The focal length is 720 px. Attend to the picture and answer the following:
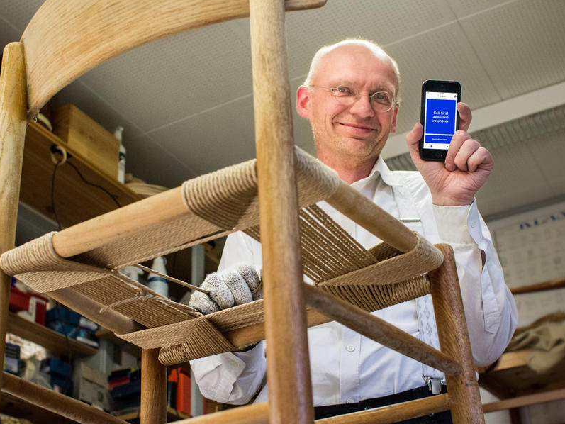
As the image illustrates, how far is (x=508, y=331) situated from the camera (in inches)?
43.8

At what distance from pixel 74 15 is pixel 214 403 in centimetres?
264

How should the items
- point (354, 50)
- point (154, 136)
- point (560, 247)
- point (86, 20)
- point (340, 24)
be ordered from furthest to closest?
point (560, 247), point (154, 136), point (340, 24), point (354, 50), point (86, 20)

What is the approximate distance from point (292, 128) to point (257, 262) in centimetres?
71

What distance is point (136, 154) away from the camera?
11.5 feet

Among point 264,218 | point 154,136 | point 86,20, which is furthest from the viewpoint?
point 154,136

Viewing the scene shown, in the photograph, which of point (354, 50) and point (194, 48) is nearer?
point (354, 50)

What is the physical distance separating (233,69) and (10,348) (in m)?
1.44

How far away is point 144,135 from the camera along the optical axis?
11.1 feet

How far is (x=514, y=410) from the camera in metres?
3.87

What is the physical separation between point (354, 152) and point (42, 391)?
2.74ft

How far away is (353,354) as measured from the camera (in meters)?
1.19

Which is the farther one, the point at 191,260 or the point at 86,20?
the point at 191,260

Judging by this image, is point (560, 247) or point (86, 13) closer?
point (86, 13)

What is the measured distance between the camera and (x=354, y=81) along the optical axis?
1514mm

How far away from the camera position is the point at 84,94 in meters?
3.13

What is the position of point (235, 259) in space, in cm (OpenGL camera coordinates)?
(-9, -9, -135)

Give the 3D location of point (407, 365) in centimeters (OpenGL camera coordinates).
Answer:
(21, -25, -118)

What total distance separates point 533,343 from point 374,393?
2020 mm

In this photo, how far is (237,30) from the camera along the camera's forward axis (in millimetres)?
2865

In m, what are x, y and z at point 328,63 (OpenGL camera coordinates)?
(0.10, 0.33, -1.58)

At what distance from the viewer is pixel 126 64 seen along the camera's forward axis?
3.00 m

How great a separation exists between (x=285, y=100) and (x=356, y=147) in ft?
2.81
